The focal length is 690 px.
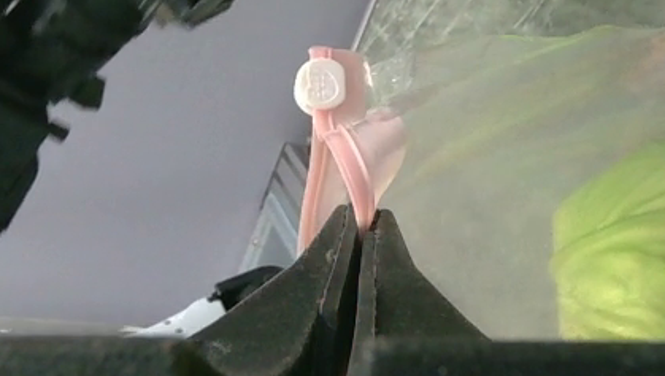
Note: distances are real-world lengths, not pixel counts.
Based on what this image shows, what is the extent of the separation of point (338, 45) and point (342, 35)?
34 millimetres

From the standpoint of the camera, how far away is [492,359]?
3.4 cm

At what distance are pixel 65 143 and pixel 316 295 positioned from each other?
28.34 inches

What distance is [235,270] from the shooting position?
0.94 meters

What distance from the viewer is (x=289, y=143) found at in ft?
2.80

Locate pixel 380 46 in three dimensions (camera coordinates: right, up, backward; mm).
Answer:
(51, 147, -708)

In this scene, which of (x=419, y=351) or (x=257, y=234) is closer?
(x=419, y=351)

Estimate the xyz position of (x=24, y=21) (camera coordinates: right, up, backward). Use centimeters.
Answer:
(-16.4, 9.0, -37.6)

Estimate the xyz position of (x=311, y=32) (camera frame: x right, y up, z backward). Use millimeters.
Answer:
(-22, 179, -785)

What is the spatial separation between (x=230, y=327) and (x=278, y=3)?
702mm

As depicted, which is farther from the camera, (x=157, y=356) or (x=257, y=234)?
(x=257, y=234)

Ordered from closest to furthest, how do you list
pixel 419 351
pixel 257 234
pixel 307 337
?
pixel 419 351, pixel 307 337, pixel 257 234

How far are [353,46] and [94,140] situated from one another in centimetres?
30.4

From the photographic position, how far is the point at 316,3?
0.77 metres

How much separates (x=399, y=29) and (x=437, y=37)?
6.6 cm

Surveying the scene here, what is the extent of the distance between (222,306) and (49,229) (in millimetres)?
341

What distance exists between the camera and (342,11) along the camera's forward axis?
78.2cm

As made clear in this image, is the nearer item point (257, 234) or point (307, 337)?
point (307, 337)

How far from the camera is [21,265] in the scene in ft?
2.67

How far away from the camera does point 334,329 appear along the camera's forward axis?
8.6 centimetres

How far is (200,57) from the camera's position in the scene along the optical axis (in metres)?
0.76

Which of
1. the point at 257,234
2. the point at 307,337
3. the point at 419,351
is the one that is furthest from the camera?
the point at 257,234

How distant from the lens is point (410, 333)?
0.08 metres
